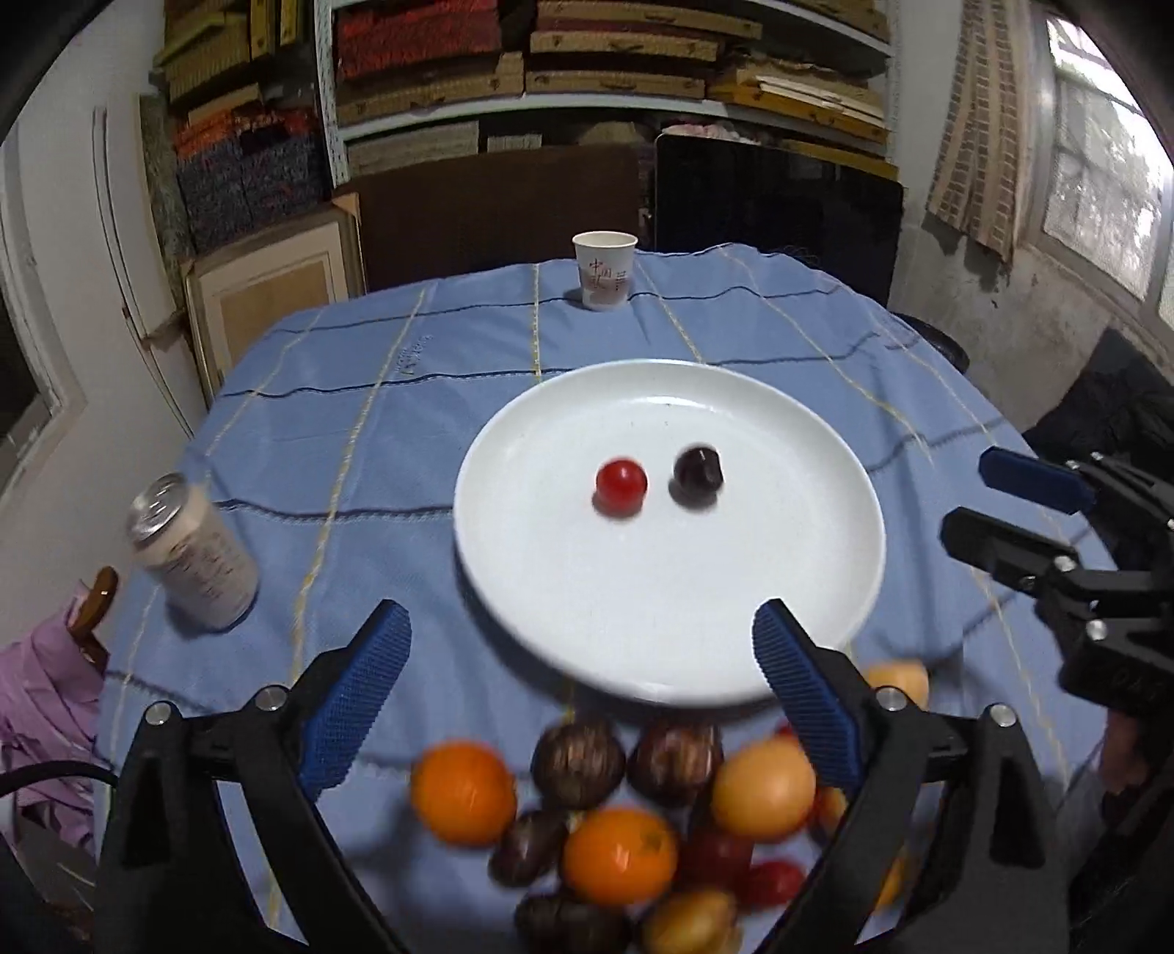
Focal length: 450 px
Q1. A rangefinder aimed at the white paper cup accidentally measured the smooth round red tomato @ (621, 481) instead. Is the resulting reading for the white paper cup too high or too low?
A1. too low

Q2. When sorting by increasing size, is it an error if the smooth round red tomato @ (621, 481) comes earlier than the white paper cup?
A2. no

